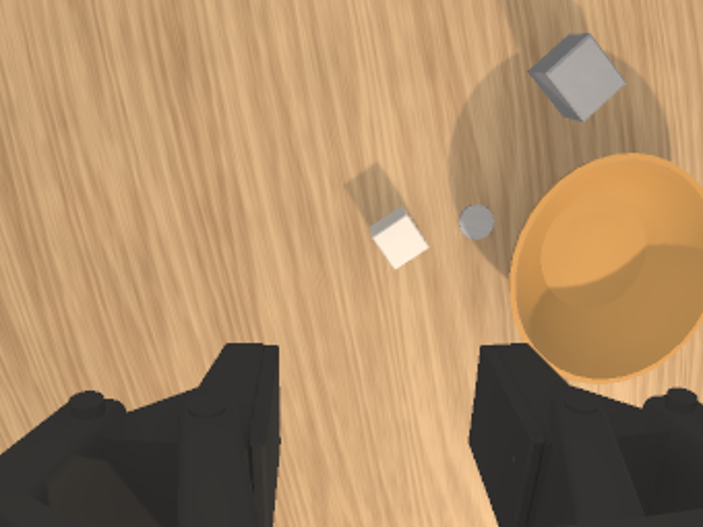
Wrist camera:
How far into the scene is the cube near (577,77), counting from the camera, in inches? 11.0
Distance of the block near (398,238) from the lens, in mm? 309
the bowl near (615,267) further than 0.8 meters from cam Nope
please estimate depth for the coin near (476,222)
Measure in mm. 327
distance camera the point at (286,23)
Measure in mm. 294
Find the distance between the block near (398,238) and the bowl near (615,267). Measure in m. 0.127
